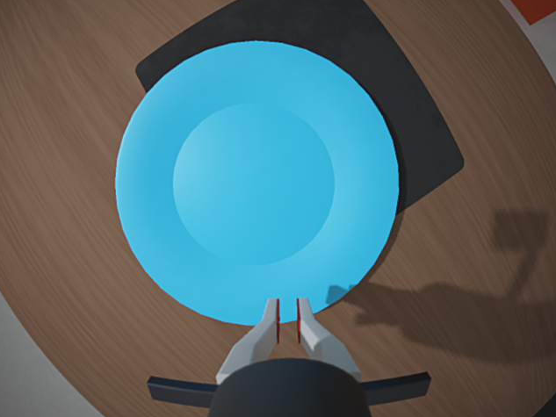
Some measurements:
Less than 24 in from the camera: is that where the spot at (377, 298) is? Yes.
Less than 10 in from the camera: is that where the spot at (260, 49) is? Yes.
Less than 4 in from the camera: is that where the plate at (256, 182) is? No.
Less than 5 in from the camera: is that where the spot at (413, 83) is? No.
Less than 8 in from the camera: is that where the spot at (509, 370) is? No.
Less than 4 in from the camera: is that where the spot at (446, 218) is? No.
